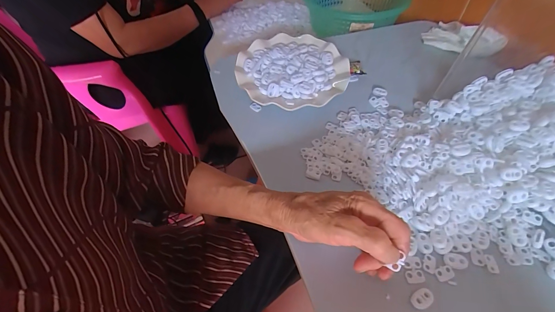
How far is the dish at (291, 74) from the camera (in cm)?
44.8
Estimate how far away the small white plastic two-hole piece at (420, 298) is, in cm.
26.3
